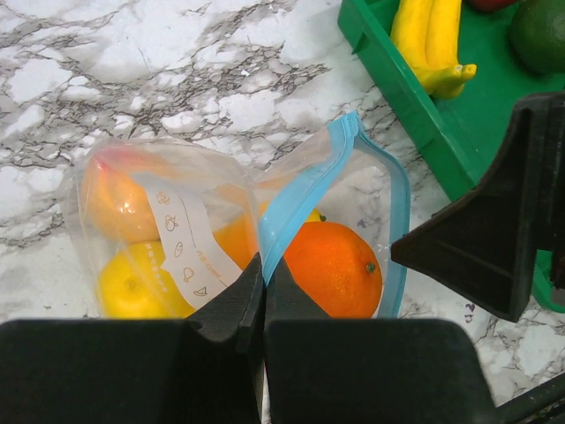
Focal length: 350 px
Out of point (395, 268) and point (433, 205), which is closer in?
point (395, 268)

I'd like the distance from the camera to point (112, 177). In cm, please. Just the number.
26.1

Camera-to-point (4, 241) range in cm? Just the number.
30.5

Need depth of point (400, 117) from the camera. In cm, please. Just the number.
36.0

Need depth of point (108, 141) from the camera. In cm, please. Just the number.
32.9

